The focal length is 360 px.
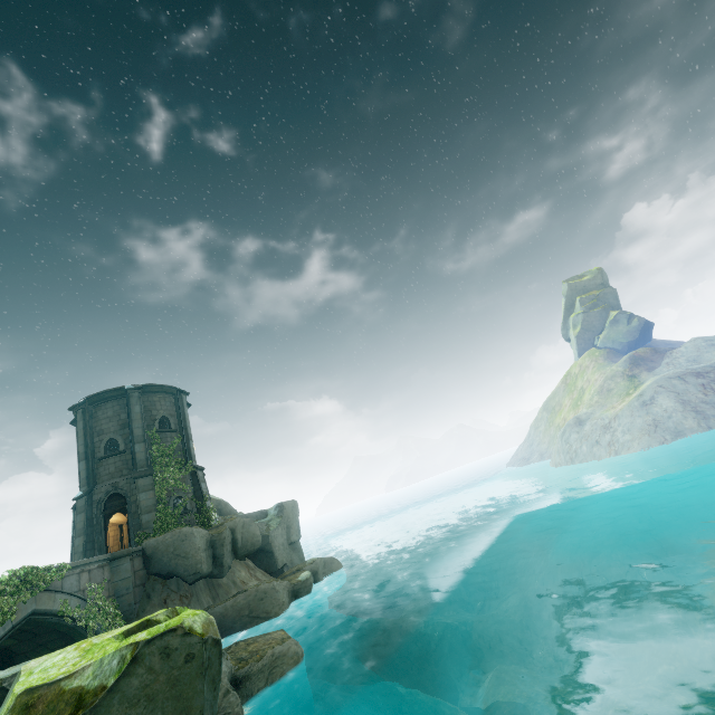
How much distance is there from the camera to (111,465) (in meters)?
21.1

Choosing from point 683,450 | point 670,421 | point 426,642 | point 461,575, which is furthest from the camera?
point 461,575

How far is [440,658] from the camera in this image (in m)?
22.4

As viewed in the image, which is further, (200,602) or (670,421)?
(670,421)

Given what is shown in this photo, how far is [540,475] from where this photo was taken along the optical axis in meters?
48.4

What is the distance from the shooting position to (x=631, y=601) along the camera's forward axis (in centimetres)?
1908

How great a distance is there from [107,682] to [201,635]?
1.32 meters

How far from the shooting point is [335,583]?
22594 millimetres

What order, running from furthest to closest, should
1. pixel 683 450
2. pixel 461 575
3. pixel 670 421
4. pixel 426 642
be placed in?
pixel 461 575
pixel 670 421
pixel 683 450
pixel 426 642

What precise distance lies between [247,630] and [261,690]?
8.25 m

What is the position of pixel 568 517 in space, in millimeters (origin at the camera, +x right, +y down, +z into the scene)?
(17451, 13285, 29625)

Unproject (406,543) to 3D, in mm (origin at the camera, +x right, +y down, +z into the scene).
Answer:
(7991, 30585, 58781)

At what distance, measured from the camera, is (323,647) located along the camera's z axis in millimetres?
18078

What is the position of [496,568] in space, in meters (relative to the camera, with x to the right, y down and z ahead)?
(12.26, 18.56, 31.52)

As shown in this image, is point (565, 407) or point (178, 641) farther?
point (565, 407)

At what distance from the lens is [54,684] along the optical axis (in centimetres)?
533

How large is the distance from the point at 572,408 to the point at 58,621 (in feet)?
182

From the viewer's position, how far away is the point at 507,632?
23.5 m

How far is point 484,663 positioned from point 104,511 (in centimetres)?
2418

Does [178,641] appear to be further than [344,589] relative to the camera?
No

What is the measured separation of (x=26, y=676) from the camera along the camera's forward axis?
5.96m

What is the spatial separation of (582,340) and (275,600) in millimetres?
58535

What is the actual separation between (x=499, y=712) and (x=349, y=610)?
3185 centimetres
